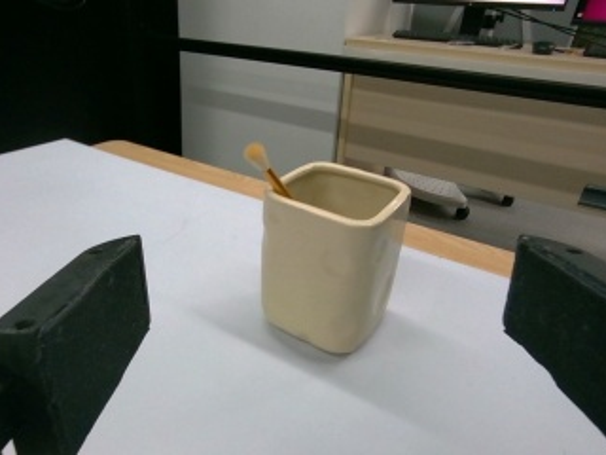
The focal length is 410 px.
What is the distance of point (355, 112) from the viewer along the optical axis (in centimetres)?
150.2

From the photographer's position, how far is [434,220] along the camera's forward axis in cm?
184.1

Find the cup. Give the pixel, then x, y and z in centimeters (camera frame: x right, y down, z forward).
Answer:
(332, 254), at (1.7, 1.6, 24.3)

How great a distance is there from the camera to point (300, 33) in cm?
143.4

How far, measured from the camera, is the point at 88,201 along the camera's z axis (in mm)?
470

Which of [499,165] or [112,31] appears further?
[112,31]

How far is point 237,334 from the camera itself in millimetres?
299

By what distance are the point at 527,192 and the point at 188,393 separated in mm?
1346

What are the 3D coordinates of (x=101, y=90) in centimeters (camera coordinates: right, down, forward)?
(-76.8, -52.3, 153.5)

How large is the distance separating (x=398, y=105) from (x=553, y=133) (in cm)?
47.3

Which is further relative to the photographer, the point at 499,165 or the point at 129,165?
the point at 499,165

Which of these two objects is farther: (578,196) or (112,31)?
(112,31)

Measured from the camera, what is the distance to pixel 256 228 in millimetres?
443

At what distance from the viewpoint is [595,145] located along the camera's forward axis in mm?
1171

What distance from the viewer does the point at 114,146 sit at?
2.315 feet

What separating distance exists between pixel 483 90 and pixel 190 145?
1.373 m

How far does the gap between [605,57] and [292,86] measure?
99.4 centimetres

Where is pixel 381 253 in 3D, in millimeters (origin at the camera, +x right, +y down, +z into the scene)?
(47, 16, 252)
